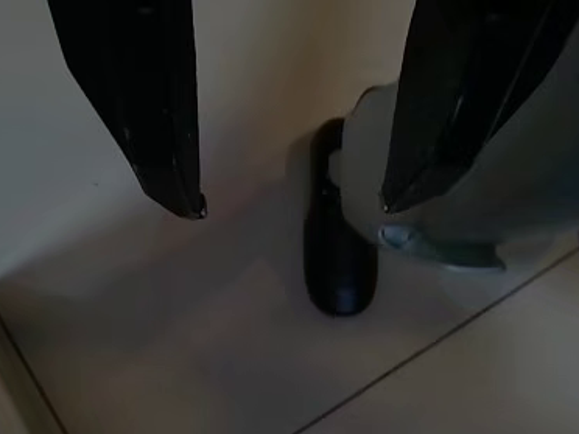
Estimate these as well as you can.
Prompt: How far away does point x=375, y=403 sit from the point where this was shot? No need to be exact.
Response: Roughly 602 mm.

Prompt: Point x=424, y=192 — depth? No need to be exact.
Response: Roughly 103 mm.

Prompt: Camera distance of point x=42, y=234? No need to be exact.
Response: Roughly 618 mm.

